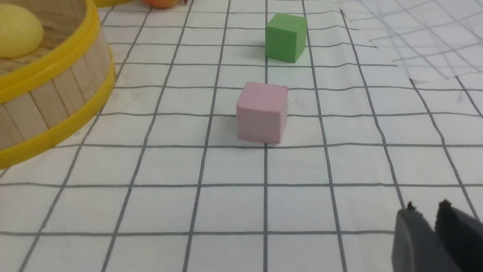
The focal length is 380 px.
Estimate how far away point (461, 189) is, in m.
0.27
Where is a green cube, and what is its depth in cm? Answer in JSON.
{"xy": [286, 27], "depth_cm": 37.4}
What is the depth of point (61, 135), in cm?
30.1
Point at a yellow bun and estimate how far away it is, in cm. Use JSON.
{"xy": [21, 27], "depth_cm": 33.7}
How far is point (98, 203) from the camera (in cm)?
26.0
